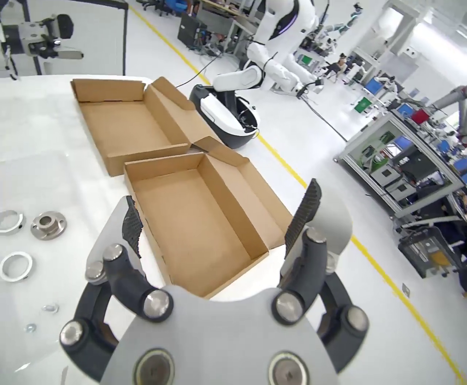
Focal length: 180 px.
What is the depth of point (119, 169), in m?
0.422
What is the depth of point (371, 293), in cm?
150.5
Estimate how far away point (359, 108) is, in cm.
479.3
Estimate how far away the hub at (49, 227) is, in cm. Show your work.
Real size: about 5.1 cm
Edge pixels: (42, 213), (54, 238)
Apparent size = sqrt((54 - 42)^2 + (238 - 213)^2) = 28 px
Depth = focal length * real size / apparent size = 180 * 5.1 / 28 = 32.8 cm
